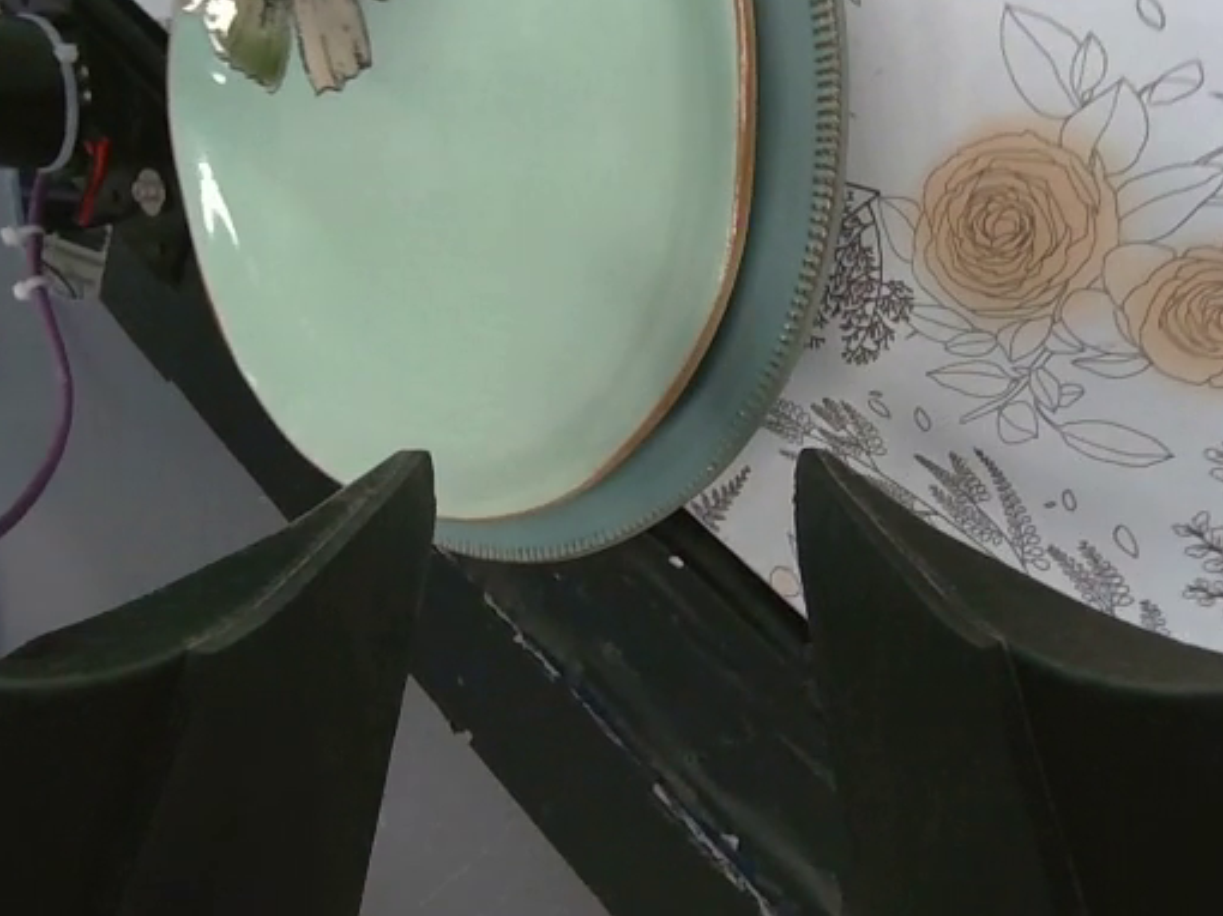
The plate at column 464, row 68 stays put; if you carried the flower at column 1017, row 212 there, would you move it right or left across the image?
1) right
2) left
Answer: 2
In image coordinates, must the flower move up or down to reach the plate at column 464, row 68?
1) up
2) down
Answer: 1
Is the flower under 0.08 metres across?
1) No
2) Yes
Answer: 2
